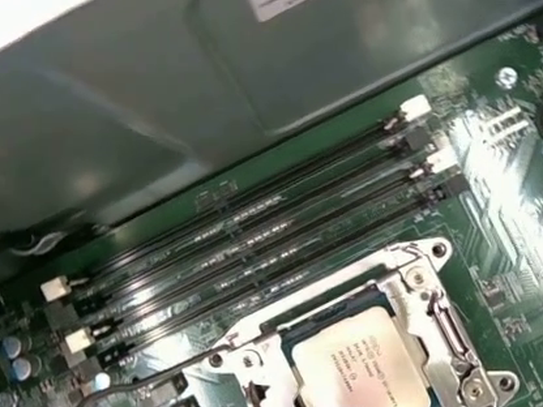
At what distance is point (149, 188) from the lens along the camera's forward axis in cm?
19.7

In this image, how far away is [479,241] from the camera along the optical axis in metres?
0.189

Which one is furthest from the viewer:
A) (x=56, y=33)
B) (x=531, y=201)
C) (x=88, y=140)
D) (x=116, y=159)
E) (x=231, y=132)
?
(x=531, y=201)

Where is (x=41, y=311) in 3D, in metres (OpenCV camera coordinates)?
(-0.090, 0.042, 0.205)

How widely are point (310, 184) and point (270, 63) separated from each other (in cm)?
7.5

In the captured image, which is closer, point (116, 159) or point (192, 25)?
point (192, 25)

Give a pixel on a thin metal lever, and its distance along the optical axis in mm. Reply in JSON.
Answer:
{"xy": [123, 388], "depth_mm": 197}

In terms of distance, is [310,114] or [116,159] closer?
[116,159]

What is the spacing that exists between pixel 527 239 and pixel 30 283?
192 mm

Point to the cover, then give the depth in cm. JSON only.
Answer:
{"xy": [450, 321], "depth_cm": 18.2}

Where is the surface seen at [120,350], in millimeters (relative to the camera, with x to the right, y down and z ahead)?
(-57, 56, 197)

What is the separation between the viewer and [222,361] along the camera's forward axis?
196 mm

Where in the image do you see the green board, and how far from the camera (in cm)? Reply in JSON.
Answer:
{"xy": [539, 205], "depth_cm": 18.8}

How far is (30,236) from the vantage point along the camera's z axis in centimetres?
18.0

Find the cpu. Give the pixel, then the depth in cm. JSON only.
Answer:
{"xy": [359, 361], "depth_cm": 18.2}

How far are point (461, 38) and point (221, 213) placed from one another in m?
0.110

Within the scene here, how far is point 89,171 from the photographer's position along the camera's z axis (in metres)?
0.148

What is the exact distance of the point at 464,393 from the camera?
0.180m

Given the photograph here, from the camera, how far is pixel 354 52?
0.148m

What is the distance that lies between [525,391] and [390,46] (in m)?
0.134

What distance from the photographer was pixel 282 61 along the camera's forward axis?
0.423 ft
